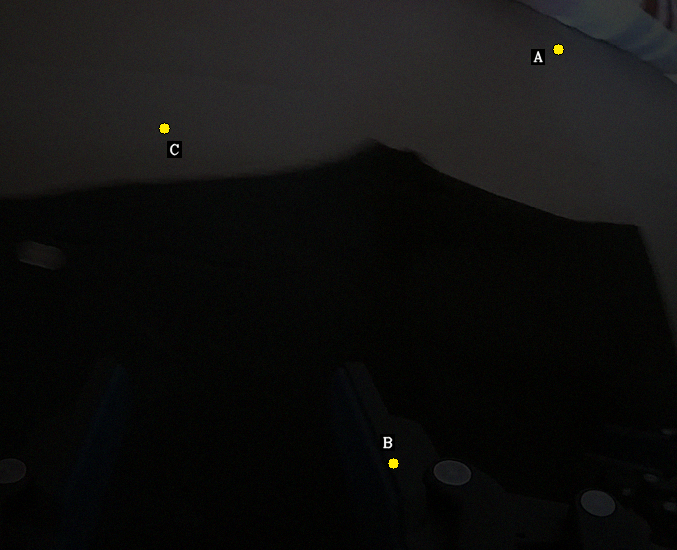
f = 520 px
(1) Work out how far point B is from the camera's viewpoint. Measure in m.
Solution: 0.088
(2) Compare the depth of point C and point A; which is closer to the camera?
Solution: point C
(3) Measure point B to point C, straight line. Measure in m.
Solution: 0.236
